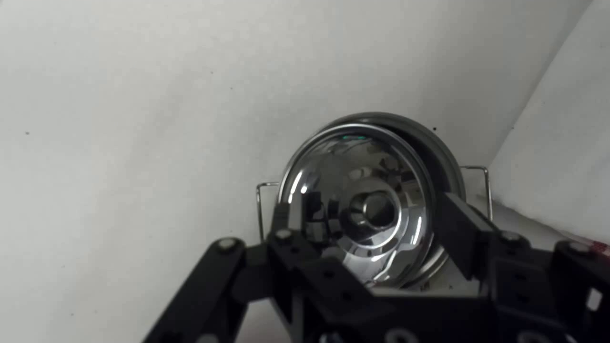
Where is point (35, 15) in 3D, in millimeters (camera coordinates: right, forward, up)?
(-166, 214, 97)

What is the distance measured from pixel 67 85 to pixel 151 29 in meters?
0.063

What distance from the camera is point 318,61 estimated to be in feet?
0.722

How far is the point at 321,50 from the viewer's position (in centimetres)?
22.0

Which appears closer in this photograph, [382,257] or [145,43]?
[382,257]

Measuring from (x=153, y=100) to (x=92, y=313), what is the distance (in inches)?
5.57

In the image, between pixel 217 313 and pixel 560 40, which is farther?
pixel 560 40

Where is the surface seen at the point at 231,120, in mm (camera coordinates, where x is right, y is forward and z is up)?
(-47, 220, 33)

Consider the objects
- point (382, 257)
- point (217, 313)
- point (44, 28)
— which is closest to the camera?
point (217, 313)

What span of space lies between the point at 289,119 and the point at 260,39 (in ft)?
0.174

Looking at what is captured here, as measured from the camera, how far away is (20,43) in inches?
8.45

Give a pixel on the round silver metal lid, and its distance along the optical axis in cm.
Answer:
(343,176), 18.8 cm

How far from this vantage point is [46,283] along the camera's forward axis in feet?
0.729

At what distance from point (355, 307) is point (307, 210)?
10.6 centimetres

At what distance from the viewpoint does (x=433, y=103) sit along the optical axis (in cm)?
22.3

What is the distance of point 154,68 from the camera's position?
0.217 meters

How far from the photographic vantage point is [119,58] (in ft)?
0.710

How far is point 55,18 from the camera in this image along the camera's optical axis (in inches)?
8.44
